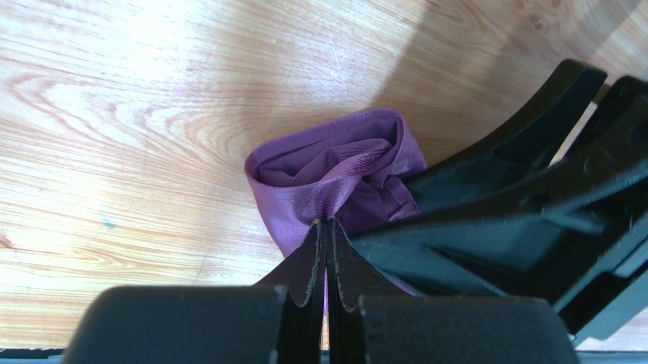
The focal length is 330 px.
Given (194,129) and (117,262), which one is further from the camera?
(117,262)

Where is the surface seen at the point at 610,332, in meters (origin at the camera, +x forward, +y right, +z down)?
(0.121, 0.105, 0.055)

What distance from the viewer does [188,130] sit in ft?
0.46

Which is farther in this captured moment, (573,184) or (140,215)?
(140,215)

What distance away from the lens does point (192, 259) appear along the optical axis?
0.18 meters

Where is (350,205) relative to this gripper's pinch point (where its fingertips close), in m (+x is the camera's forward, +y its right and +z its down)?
(0.010, 0.011, -0.009)

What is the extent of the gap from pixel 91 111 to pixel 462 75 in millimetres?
161

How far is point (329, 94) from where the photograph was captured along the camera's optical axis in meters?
0.15

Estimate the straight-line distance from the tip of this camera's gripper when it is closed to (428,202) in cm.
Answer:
5.5

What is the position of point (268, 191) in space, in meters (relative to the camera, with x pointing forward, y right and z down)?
(0.140, -0.026, 0.003)

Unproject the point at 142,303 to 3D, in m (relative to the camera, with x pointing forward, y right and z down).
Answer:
(0.032, -0.018, 0.012)

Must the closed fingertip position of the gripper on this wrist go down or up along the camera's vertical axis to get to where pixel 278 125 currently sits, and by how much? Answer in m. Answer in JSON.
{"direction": "up", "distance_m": 0.046}

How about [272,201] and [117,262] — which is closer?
[272,201]

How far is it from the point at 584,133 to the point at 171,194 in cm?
18.2

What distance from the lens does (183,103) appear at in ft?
0.44

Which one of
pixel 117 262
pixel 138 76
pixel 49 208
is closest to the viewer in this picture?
pixel 138 76

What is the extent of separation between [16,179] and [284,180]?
0.11 meters

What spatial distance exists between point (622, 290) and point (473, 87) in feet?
0.34

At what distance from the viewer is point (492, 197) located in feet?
0.39

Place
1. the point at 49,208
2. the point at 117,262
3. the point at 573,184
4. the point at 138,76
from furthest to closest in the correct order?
1. the point at 117,262
2. the point at 49,208
3. the point at 138,76
4. the point at 573,184

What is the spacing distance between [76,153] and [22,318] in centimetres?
11.6

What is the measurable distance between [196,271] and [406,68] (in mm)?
158

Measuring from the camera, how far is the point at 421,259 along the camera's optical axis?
0.453 feet

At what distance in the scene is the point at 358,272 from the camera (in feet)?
0.29

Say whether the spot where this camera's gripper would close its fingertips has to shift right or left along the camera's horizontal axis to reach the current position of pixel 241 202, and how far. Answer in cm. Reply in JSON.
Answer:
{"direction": "left", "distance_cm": 4.4}

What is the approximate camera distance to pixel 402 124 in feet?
0.49

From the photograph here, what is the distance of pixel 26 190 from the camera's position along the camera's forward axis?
0.458 feet
